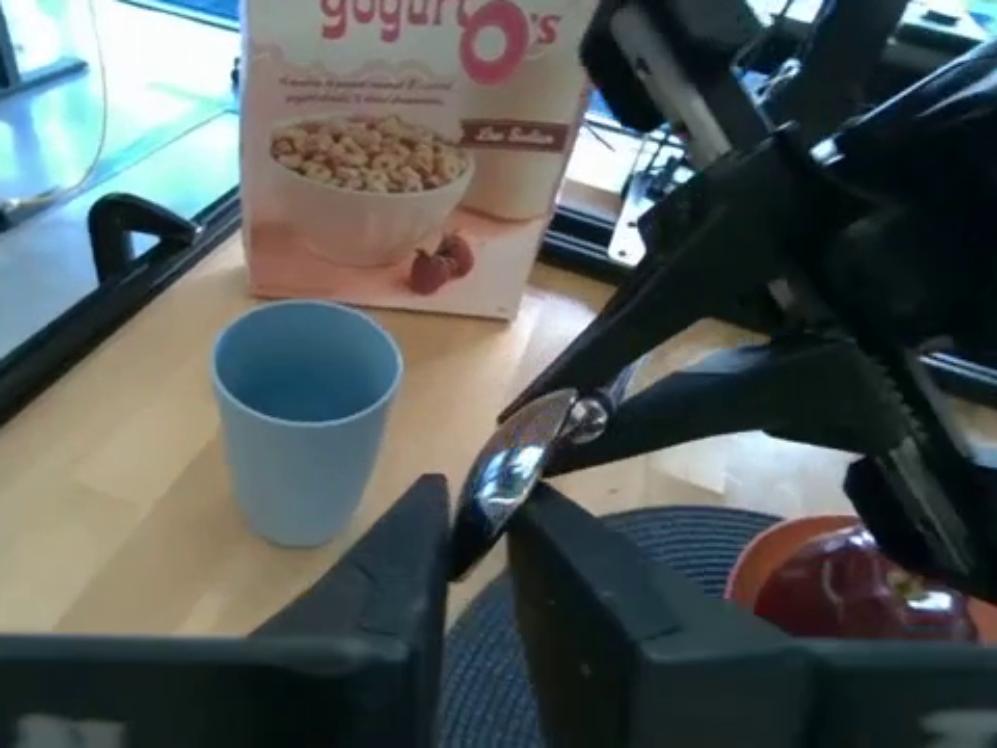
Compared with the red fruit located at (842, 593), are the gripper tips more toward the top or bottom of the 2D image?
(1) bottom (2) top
2
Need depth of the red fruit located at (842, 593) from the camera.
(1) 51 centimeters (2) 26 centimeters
2
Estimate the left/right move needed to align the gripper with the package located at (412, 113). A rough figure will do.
Left: 1 centimeter.
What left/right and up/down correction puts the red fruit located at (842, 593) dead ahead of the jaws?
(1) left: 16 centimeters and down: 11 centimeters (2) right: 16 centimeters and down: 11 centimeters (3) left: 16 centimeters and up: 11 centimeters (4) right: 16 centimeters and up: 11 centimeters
2
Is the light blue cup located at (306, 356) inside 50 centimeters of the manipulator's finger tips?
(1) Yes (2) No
1
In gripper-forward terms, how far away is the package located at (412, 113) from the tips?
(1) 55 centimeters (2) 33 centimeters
2
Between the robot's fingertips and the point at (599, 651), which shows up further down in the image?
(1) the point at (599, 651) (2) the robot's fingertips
1
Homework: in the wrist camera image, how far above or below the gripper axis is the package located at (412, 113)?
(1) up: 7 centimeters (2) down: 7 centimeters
1
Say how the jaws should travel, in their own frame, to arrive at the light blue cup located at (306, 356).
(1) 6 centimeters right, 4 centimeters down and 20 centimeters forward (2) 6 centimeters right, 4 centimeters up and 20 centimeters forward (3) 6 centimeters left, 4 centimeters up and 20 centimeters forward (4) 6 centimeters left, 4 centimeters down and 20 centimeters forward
4
